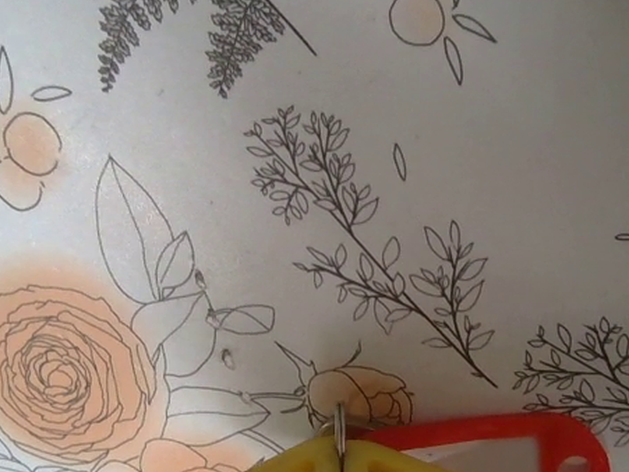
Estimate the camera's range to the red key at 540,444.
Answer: Maybe 9.4 centimeters.
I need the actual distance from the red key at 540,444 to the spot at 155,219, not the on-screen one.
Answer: Roughly 7.9 centimeters.
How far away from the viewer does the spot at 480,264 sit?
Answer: The spot at 480,264 sits about 8.9 centimeters away.
